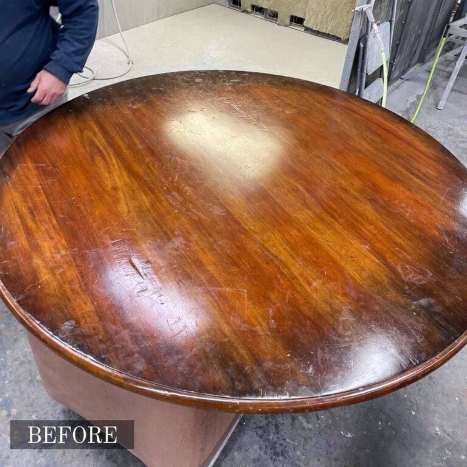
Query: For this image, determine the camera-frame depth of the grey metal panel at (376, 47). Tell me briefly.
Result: I'd say 3.4 meters.
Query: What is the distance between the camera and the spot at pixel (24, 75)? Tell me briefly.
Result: About 2.3 meters.
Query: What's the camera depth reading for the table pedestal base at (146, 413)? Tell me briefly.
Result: The depth is 2.0 meters.
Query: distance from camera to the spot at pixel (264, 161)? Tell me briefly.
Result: The depth is 2.2 meters.
